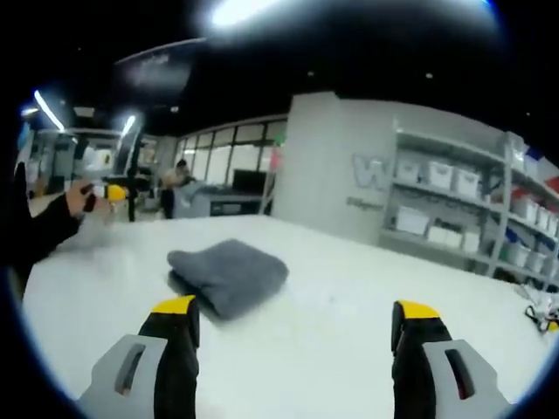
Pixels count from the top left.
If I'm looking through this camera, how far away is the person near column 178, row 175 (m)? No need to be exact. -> 2.6 metres
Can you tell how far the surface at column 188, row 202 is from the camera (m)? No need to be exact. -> 2.2 metres
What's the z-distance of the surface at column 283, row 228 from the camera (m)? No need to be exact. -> 0.9 metres
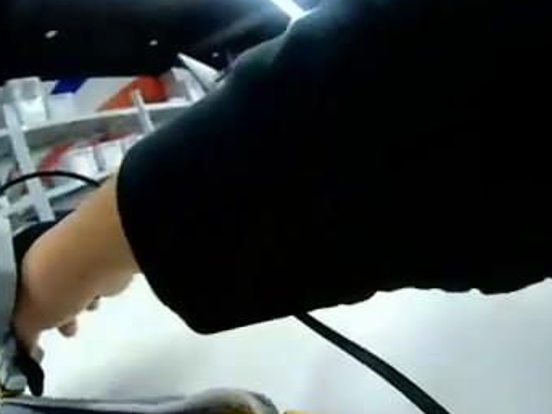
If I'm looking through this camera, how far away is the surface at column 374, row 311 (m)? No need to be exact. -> 0.2 metres
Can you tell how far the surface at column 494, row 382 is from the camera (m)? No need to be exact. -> 0.1 metres
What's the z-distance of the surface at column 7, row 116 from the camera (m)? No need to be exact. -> 1.8 metres
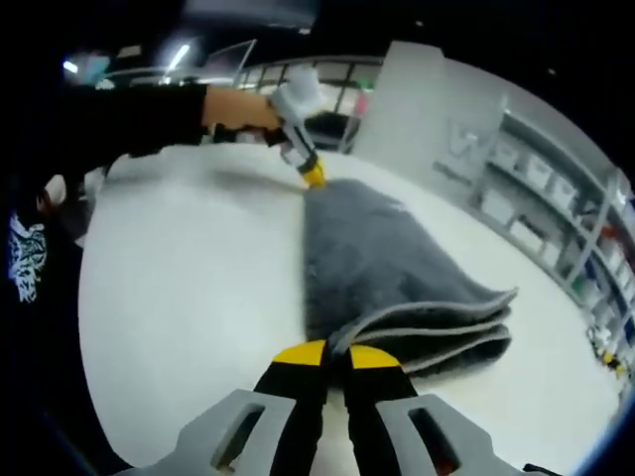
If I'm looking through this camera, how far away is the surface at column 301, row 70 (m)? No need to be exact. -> 0.2 metres
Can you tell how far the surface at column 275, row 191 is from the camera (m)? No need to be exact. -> 0.3 metres
